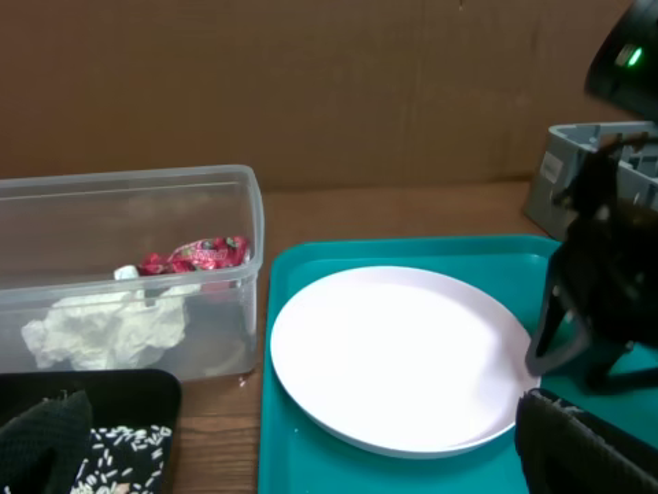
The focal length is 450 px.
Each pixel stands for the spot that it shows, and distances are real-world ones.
The vector from pixel (32, 255) to pixel (544, 115) has a length of 63.3 cm.
The distance between the lens and pixel (207, 157) is 59.2 cm.
With pixel (324, 459) set to zero depth, pixel (544, 115) sits at 33.8 cm.
distance from pixel (207, 157) to pixel (428, 48) is roughly 31.0 cm
In this image, the depth of pixel (383, 409) is roughly 29.3 cm.
Seen from the camera, pixel (32, 255) lies at a depth of 41.6 cm.
